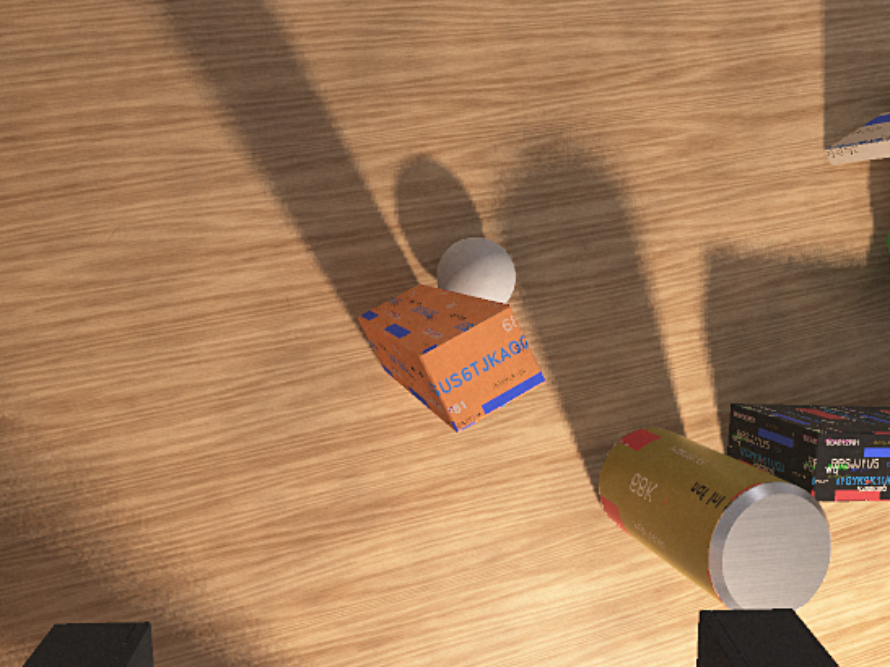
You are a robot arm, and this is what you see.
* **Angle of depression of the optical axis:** 74 degrees
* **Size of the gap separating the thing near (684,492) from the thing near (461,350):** 122 mm
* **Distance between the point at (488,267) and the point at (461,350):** 121 mm
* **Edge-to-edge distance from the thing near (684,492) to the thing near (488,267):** 116 mm
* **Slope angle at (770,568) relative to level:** 0 degrees
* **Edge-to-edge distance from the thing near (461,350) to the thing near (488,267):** 4 mm
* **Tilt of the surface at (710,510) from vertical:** 0 degrees
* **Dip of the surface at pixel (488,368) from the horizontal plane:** 0 degrees
